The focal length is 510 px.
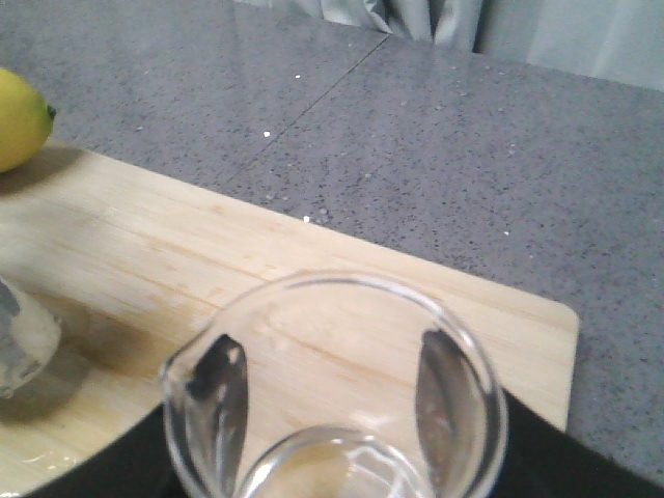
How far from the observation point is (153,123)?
384 mm

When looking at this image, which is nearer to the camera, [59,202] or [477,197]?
[59,202]

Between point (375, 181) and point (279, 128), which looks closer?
point (375, 181)

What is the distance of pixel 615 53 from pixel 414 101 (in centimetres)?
19.2

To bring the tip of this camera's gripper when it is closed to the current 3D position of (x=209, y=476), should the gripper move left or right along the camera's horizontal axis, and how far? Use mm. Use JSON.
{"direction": "left", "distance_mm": 22}

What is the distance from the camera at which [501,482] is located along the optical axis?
2.83 inches

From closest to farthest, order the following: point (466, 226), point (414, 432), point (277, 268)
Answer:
point (414, 432) < point (277, 268) < point (466, 226)

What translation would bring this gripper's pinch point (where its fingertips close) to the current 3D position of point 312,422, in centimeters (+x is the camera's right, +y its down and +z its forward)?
(-0.7, 1.8, 2.0)

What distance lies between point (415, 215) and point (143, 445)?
25.6 centimetres

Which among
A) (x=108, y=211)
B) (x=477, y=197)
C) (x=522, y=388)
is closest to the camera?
(x=522, y=388)

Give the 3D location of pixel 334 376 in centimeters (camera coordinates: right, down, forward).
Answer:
(0.0, 4.0, 14.7)

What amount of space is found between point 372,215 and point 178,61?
0.269 m

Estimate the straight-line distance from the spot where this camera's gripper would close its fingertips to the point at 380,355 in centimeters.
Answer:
3.7

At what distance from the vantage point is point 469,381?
0.092 m

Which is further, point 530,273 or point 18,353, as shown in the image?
point 530,273

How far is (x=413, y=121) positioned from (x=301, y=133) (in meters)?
0.090

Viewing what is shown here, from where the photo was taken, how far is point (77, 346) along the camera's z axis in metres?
0.213

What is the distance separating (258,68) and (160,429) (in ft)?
1.394

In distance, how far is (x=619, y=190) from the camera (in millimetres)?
340

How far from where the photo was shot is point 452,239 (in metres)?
0.298

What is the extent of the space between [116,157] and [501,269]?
0.261m

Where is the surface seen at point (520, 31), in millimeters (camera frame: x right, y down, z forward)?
(182, -203, 506)

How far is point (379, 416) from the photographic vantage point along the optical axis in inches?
5.39

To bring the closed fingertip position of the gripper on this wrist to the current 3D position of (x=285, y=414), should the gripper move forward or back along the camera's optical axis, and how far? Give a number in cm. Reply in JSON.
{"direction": "forward", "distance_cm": 2.1}

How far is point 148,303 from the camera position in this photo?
232 mm

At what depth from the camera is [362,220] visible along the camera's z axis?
0.309 meters

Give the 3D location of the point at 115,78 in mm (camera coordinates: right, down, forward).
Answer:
(-188, -136, 437)
